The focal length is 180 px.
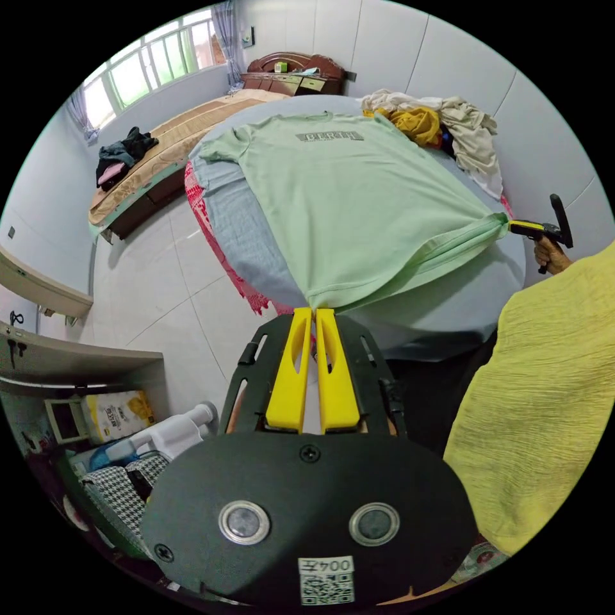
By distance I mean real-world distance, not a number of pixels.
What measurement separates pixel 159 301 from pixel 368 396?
59.32 inches

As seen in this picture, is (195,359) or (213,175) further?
(195,359)

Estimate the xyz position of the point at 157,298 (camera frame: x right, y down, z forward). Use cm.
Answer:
(-113.1, -10.7, 106.5)

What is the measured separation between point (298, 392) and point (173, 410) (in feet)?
4.583

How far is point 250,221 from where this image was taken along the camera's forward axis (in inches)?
11.45

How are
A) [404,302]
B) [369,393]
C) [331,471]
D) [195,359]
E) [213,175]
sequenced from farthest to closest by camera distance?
[195,359] → [213,175] → [404,302] → [369,393] → [331,471]

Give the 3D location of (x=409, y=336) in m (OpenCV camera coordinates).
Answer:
(0.171, 0.041, 0.279)

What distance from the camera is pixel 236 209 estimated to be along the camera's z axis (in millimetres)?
298

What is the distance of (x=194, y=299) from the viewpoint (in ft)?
3.527

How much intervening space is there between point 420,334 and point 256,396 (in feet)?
0.955

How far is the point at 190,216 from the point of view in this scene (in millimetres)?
1227

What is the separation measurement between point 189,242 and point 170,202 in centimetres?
70.5

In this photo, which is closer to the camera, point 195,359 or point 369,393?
point 369,393

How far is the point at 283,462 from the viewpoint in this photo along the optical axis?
4.3 centimetres

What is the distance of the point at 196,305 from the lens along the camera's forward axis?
1.067 m

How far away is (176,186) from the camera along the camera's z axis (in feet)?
3.920

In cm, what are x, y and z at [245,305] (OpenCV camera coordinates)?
(-39.7, -4.6, 107.1)

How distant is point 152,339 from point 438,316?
1.546 m

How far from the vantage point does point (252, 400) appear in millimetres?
66

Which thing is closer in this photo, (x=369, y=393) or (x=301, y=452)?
(x=301, y=452)

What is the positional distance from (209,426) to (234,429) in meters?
1.268

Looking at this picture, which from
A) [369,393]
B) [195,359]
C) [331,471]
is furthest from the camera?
[195,359]

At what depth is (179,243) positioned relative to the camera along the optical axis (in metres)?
1.168
